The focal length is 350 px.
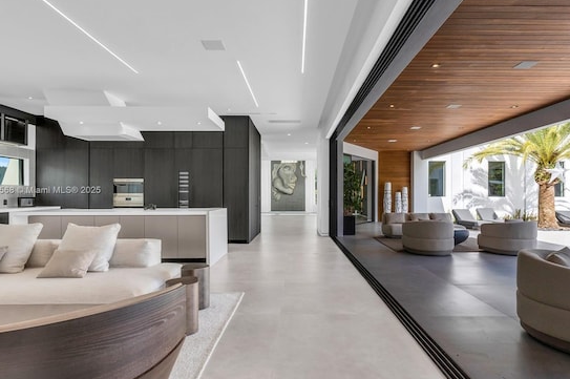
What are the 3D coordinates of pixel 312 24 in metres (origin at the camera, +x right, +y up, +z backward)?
(0.31, 1.83, -3.85)

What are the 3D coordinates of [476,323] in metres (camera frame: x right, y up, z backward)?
(1.82, -1.28, -3.20)

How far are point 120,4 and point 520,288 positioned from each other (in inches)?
183

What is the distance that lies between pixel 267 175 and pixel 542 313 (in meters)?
16.7

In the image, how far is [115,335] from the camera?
103 centimetres

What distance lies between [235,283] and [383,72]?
326 cm

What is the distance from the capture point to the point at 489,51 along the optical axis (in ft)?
13.6

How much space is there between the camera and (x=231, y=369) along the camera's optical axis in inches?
98.1

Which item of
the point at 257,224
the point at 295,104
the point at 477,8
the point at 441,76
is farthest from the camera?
the point at 257,224

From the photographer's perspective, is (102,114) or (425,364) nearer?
(425,364)

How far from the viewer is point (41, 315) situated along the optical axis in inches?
108

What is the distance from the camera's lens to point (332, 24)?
3828mm

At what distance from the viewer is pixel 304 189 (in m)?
19.3

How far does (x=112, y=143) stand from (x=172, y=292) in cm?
838

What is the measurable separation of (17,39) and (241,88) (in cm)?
310

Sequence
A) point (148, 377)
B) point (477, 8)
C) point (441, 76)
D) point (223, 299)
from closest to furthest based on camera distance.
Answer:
point (148, 377) < point (477, 8) < point (223, 299) < point (441, 76)

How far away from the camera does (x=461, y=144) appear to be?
10.4 metres

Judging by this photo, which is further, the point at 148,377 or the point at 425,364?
the point at 425,364

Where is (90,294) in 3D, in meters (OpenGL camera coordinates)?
(-1.62, -0.88, -3.00)

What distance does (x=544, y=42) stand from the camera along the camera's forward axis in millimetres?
3825

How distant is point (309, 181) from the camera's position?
19.2 meters

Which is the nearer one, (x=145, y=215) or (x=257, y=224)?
(x=145, y=215)

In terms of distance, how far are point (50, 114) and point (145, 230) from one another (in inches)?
90.2
